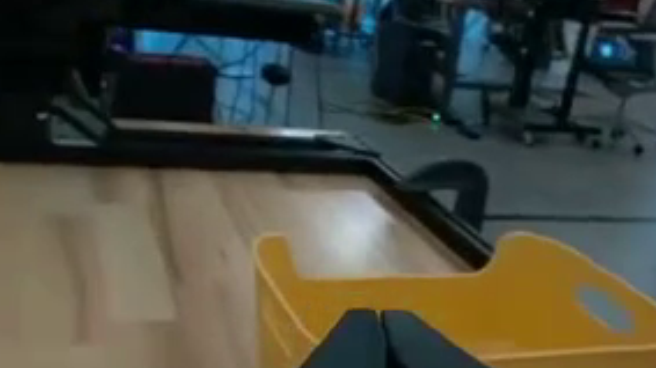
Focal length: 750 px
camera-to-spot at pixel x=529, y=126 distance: 475.1 cm
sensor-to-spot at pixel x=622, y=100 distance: 496.2 cm
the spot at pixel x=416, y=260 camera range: 61.8 cm
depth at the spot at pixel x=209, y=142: 81.1 cm
